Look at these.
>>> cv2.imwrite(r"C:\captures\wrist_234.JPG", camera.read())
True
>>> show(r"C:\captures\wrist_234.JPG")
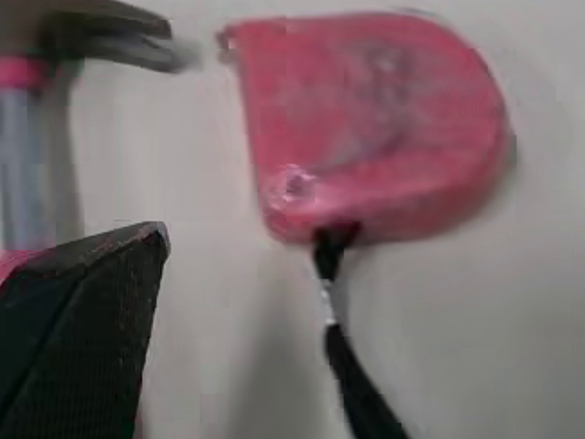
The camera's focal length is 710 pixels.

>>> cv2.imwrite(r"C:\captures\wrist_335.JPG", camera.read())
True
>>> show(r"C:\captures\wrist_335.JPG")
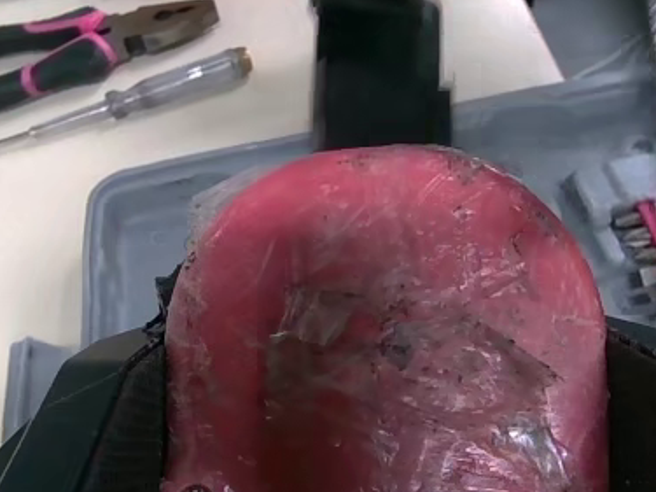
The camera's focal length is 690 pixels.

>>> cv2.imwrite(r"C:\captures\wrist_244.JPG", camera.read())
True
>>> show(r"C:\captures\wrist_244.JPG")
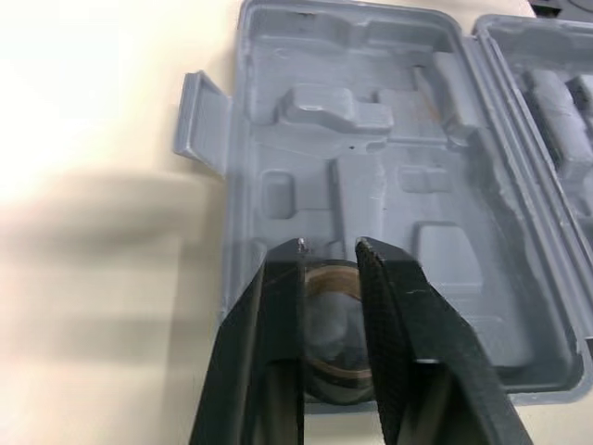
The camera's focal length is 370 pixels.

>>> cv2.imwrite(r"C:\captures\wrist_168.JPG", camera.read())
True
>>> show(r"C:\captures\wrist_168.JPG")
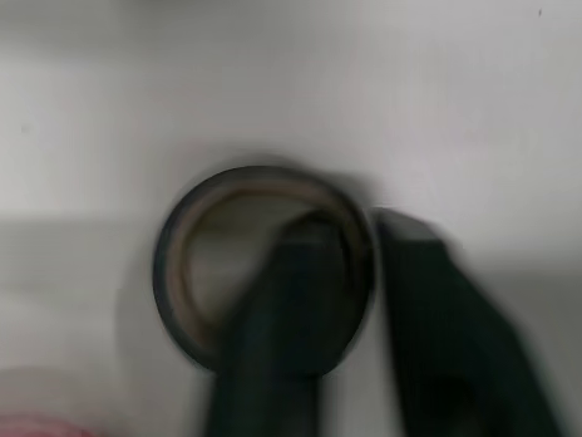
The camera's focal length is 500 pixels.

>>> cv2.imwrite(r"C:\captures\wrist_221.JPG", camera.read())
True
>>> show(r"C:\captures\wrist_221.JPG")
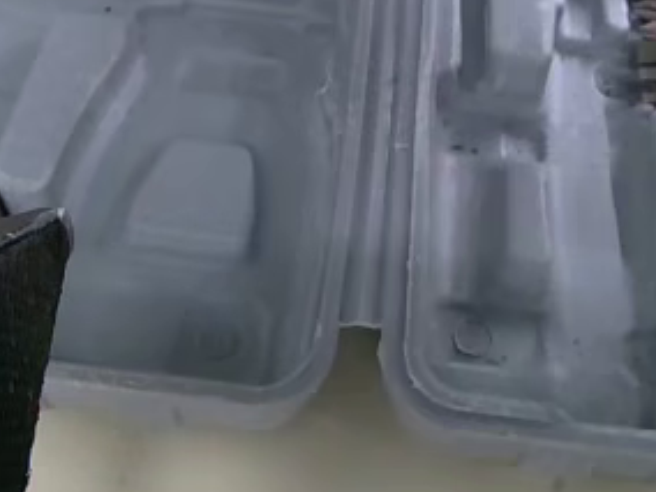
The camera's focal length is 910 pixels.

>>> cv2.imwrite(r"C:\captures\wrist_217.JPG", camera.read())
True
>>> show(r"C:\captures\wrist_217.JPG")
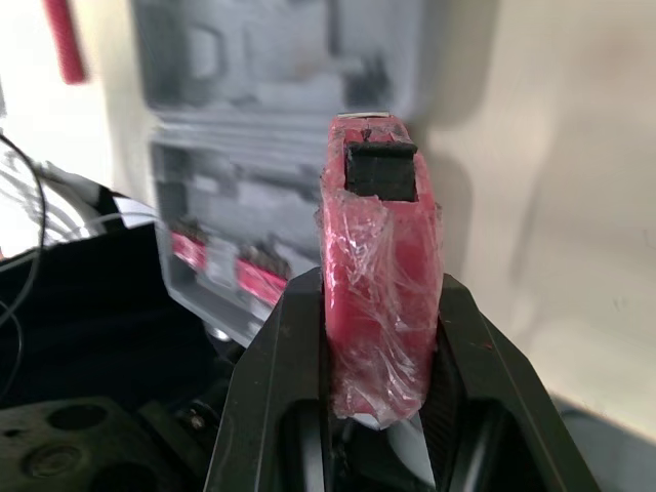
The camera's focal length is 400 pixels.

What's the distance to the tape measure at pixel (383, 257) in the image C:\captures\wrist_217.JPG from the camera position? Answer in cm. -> 6.1 centimeters.
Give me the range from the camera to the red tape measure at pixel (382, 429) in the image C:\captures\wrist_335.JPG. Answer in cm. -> 8.2 centimeters from the camera.
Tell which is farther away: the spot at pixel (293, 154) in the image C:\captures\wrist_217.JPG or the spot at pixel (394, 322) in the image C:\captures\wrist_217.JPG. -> The spot at pixel (293, 154) in the image C:\captures\wrist_217.JPG, I'd say.
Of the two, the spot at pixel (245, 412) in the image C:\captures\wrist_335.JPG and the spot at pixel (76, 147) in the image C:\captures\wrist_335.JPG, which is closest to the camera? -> I'd say the spot at pixel (245, 412) in the image C:\captures\wrist_335.JPG.
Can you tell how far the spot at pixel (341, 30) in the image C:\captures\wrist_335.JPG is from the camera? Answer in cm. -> I'd estimate 13.9 centimeters.
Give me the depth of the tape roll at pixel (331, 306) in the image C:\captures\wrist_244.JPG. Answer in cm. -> It's 12.1 centimeters away.
